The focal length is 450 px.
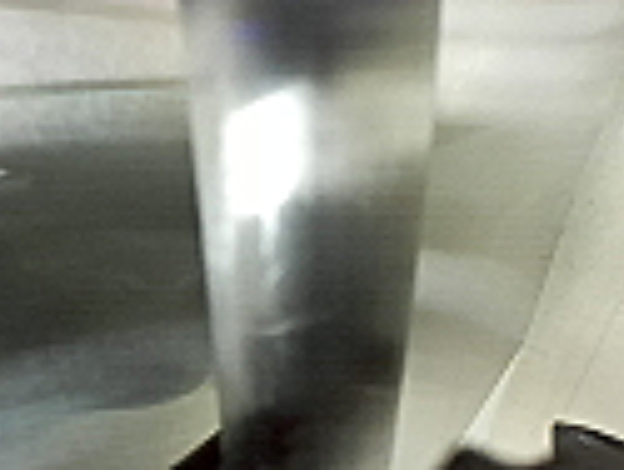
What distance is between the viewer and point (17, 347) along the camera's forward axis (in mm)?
125

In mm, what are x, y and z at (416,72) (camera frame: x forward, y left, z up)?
(68, -16, 25)

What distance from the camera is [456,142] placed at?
0.258 metres

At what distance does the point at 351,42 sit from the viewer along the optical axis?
0.200ft

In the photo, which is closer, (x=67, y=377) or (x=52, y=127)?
(x=52, y=127)

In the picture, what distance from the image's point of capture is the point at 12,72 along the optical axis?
0.322ft

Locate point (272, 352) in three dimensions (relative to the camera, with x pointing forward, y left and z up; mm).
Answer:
(74, 6, -19)

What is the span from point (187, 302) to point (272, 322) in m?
0.087

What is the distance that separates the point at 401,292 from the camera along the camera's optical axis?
0.078 metres

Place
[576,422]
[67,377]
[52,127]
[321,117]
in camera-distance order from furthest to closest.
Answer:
[576,422] → [67,377] → [52,127] → [321,117]

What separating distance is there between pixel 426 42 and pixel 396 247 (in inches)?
1.27

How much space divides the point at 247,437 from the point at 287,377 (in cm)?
1.6

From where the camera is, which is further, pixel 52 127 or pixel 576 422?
pixel 576 422

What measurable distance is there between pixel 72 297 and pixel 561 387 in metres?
0.887

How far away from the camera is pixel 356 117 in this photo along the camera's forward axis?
6.4cm

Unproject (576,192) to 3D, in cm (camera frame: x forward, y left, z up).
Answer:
(69.9, -42.5, 6.8)

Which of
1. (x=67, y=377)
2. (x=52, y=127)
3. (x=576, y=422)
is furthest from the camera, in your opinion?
(x=576, y=422)

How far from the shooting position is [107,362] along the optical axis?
0.143 metres

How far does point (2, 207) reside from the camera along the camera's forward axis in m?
0.110

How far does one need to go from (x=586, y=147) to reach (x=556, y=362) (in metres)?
0.386

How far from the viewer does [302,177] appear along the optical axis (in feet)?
0.213

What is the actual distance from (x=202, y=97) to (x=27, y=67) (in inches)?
2.18
